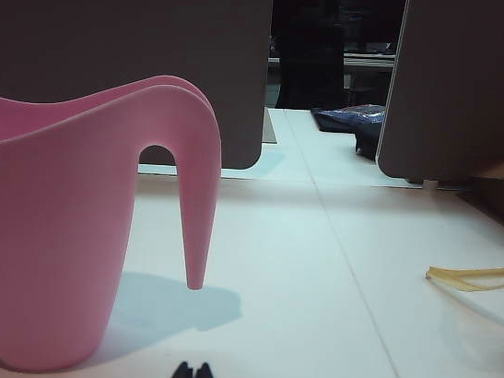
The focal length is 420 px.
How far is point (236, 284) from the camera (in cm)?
44.4
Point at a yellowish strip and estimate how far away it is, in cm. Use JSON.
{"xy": [479, 276], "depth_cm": 48.1}
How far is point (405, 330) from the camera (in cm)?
39.1
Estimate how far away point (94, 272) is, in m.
0.281
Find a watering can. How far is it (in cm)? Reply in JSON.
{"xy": [47, 247], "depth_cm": 24.9}
